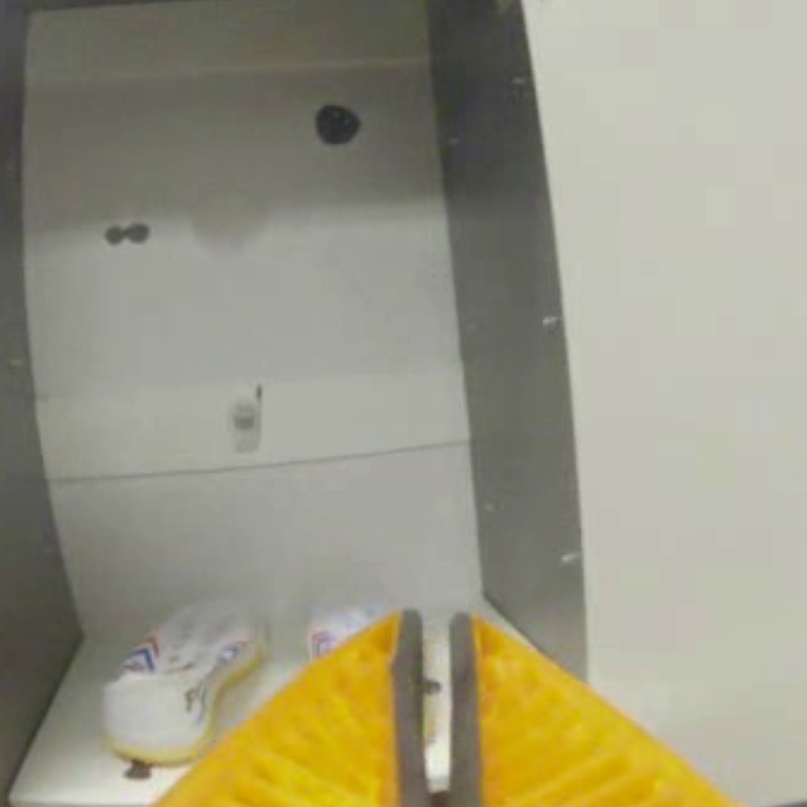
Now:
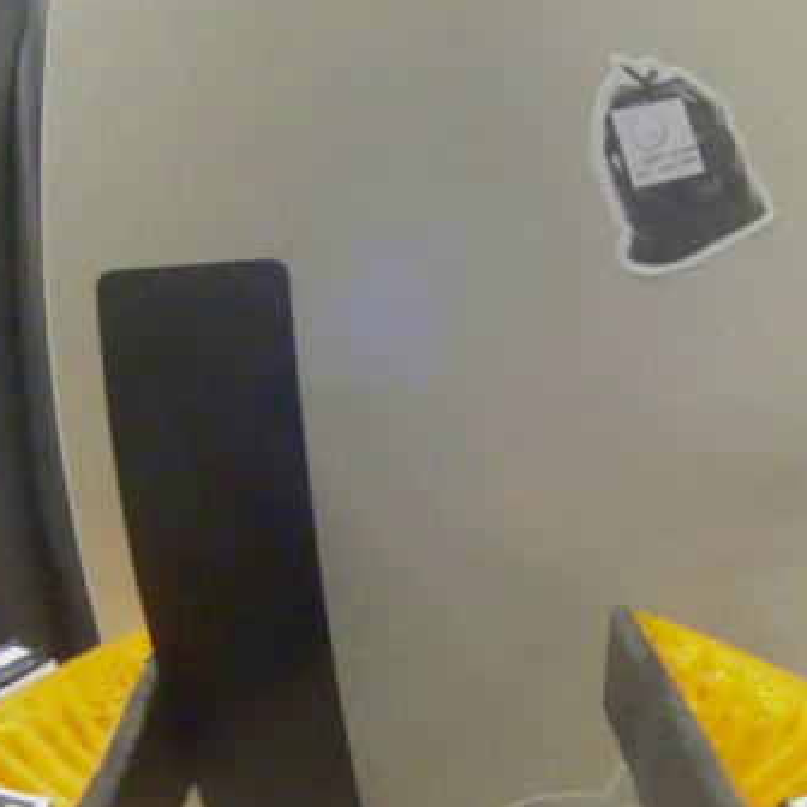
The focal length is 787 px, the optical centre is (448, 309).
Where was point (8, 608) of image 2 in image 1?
out of view
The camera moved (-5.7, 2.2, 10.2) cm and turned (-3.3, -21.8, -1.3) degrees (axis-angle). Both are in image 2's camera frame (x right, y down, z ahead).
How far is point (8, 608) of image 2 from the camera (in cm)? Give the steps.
Match in image 1: out of view, so can't triangulate
Estimated depth ≈ 76.8 cm
